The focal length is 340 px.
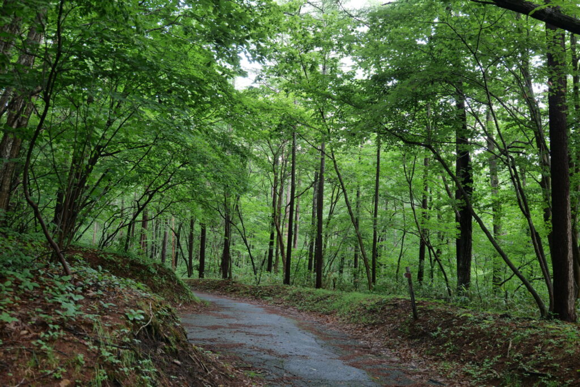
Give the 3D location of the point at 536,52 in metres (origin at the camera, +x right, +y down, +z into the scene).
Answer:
(5.29, -3.01, 7.36)

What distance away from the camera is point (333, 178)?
22.7 metres

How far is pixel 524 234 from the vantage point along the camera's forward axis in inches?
530

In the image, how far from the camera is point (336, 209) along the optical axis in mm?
31312

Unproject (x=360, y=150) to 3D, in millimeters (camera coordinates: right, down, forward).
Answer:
(4337, -2648, 21094)

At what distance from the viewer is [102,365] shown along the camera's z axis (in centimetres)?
308

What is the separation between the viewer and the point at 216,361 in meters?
5.31

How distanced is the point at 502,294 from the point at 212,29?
14.1m

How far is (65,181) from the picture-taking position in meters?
6.44

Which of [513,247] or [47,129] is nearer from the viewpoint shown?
[47,129]

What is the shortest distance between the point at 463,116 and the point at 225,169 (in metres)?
7.48

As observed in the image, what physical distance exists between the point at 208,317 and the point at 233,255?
87.1ft

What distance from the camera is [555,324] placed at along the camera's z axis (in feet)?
22.6

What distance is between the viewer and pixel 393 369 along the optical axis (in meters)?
6.77

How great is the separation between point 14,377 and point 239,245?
28.5m

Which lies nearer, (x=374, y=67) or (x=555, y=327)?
(x=555, y=327)

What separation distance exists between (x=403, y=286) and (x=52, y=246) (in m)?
15.9

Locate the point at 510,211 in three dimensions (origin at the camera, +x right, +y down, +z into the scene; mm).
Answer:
(10126, 808, 15781)

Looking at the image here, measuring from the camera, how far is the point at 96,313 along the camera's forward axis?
3789 millimetres

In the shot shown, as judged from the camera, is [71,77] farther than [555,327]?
No

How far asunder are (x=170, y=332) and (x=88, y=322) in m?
1.30

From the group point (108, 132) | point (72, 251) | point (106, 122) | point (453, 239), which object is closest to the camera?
point (106, 122)

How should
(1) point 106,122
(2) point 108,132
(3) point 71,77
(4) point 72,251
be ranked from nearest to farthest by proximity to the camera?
(3) point 71,77 → (1) point 106,122 → (2) point 108,132 → (4) point 72,251
